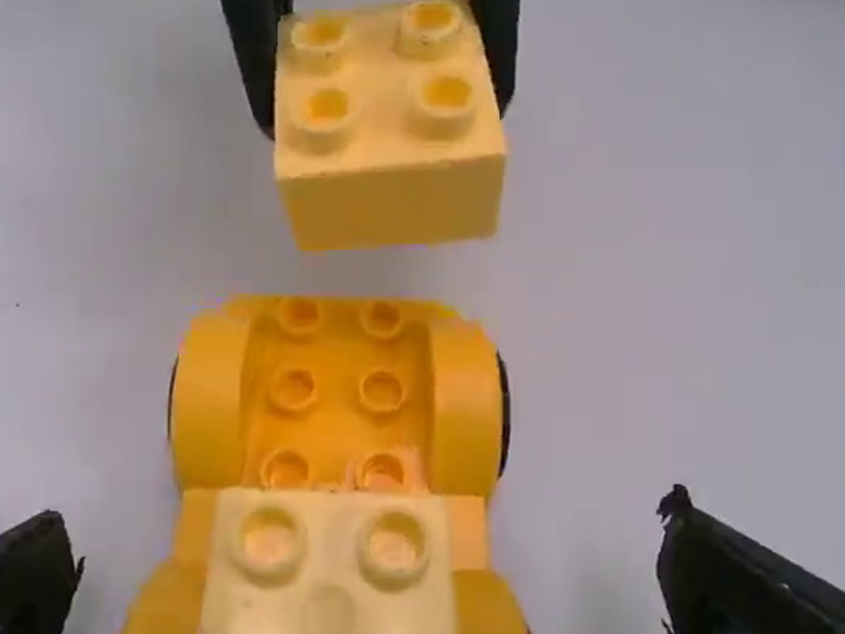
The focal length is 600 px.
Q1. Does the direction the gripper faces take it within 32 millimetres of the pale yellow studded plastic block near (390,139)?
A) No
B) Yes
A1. A) No

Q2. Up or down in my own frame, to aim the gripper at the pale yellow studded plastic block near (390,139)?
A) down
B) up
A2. B) up

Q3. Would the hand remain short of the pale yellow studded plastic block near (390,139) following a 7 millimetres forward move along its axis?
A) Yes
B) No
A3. A) Yes

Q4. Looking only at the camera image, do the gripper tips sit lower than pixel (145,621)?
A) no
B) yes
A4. A) no

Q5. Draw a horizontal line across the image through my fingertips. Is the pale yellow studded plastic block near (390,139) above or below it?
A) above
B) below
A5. A) above

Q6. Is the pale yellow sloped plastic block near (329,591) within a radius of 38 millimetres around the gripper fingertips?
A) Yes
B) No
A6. A) Yes

